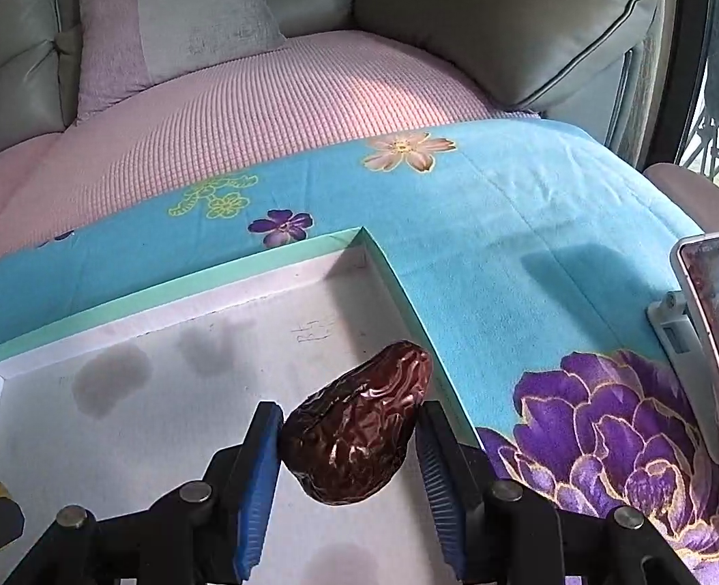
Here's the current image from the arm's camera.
### Measure the straight-line distance from the point at 505,79 to the point at 139,212.
A: 16.8 inches
B: 8.0 inches
C: 3.8 inches
D: 35.2 inches
A: 16.8 inches

### Between the point at 664,279 and the point at 505,79, which is at greater depth?
A: the point at 664,279
B: the point at 505,79
B: the point at 505,79

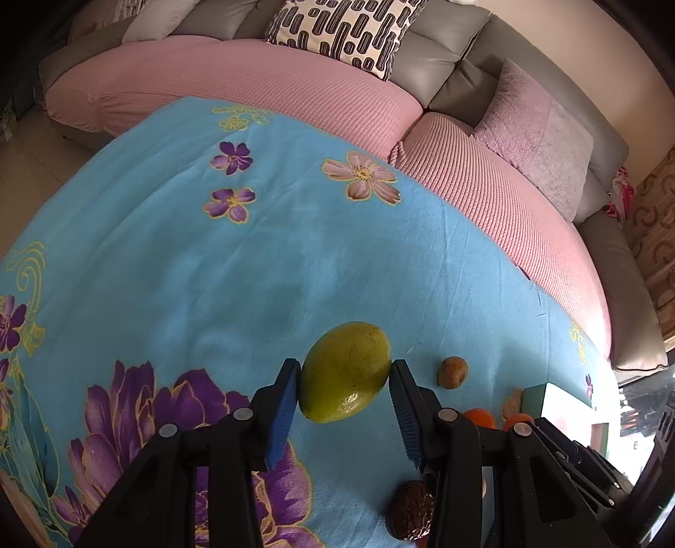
### Measure the straight-line distance from the point at 349,519 to the point at 416,428.
A: 9.2 inches
B: 4.6 inches
B: 4.6 inches

### Between the point at 437,92 and the point at 219,98, which is at greater depth?
A: the point at 219,98
B: the point at 437,92
B: the point at 437,92

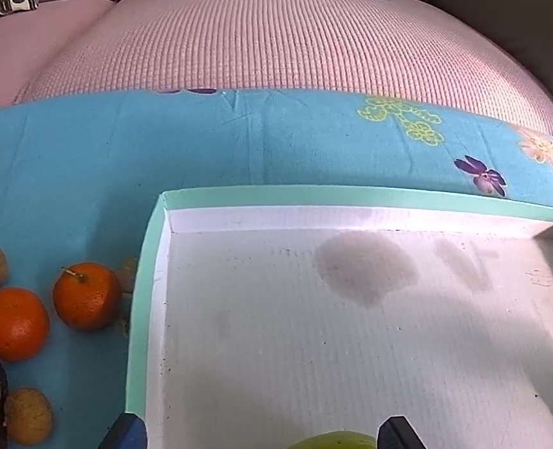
### Measure the straight-line distance from the point at 162,139 to the point at 290,420.
A: 8.7 inches
B: 4.4 inches
A: 8.7 inches

### Between the point at 23,334 and the point at 317,139, which is at greater depth?
A: the point at 23,334
B: the point at 317,139
B: the point at 317,139

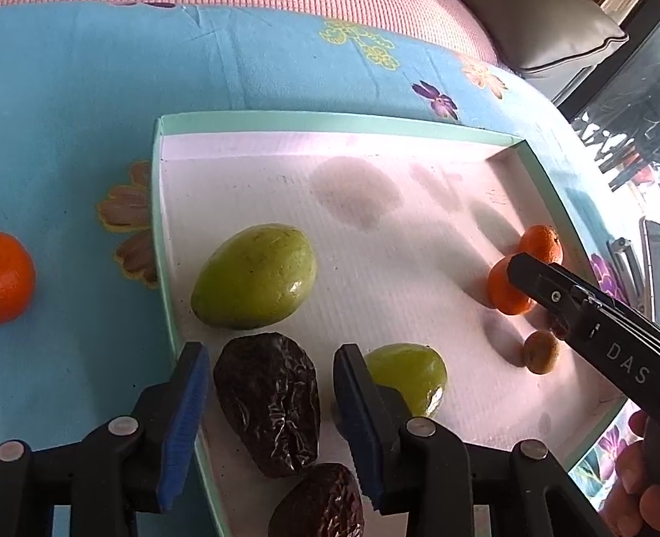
### Measure the straight-line distance from the point at 257,142 to the point at 228,203.
A: 0.8 inches
B: 1.6 inches
C: 0.2 inches
D: 0.4 inches
B: 1.6 inches

### Between the point at 257,142 and the point at 15,339, which is at greater depth?
A: the point at 257,142
B: the point at 15,339
A: the point at 257,142

